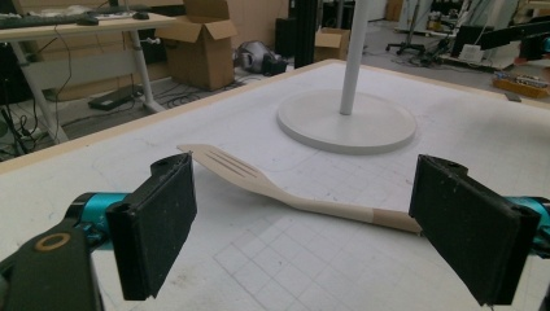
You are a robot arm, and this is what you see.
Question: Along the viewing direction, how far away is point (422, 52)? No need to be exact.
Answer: About 327 cm

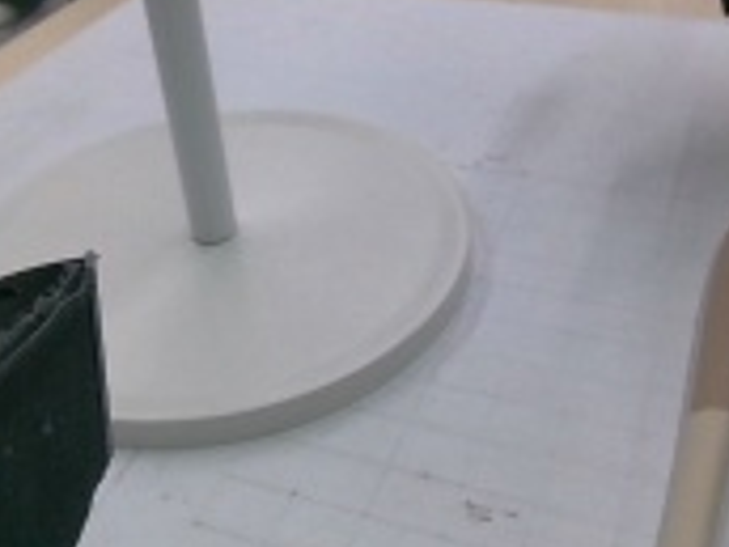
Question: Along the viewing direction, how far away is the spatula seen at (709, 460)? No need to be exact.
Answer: About 28 cm

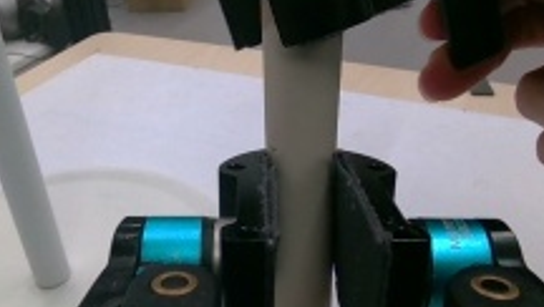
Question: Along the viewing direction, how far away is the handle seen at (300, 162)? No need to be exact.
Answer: About 9 cm

